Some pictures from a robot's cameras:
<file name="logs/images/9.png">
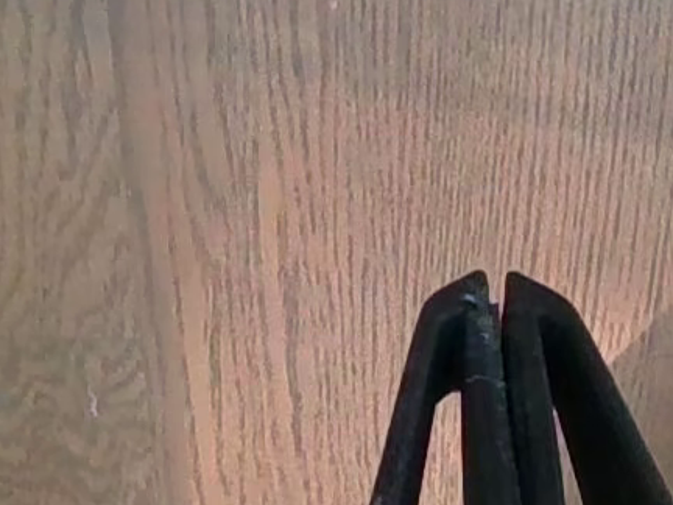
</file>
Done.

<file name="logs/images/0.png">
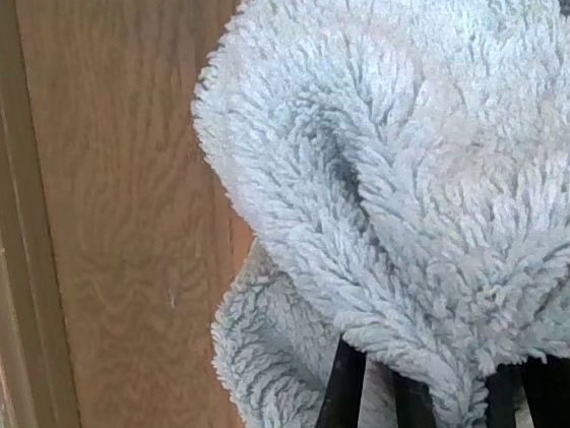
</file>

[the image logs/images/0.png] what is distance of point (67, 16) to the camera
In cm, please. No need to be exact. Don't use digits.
forty-seven centimetres
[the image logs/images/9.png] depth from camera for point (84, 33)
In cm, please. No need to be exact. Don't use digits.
forty-six centimetres
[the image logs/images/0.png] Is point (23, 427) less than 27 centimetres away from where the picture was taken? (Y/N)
N
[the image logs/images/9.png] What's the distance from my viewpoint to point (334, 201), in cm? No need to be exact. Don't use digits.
forty-eight centimetres
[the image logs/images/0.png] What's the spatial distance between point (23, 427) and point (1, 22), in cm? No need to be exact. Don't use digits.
twenty-eight centimetres
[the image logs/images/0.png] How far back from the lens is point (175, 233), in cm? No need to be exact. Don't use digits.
fifty-one centimetres
